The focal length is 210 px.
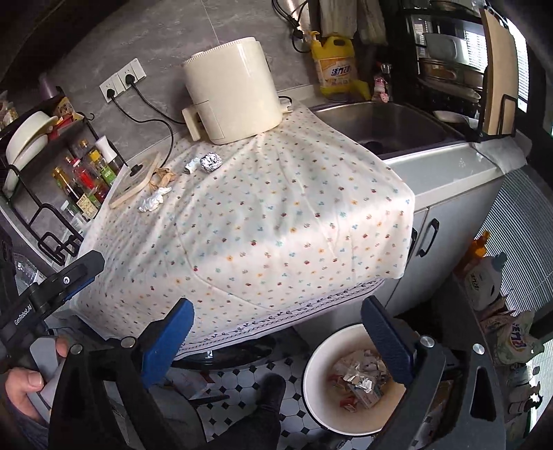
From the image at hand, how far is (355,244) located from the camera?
28.4 centimetres

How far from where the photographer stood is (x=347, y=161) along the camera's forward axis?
316mm

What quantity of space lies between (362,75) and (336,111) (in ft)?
0.69

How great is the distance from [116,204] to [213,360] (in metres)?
0.64

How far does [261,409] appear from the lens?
0.73 m

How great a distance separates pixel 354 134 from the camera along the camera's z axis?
593 millimetres

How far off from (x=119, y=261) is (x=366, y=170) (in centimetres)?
48.1

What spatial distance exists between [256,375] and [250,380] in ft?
0.15

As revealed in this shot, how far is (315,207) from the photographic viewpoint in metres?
0.28

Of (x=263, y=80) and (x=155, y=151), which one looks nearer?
(x=263, y=80)

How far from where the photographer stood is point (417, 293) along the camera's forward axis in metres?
0.68

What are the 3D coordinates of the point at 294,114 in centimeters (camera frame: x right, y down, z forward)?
(4.9, -33.6, 51.1)

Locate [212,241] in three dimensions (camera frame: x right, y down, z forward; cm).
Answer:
(-9.1, 0.7, 29.5)

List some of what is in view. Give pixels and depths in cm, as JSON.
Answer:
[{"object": "sink", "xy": [387, 125], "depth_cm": 53.0}]

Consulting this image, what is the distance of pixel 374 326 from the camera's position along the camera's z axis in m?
0.09

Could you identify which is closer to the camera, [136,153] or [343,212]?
[343,212]

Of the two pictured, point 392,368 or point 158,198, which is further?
point 158,198

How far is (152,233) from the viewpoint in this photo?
350mm
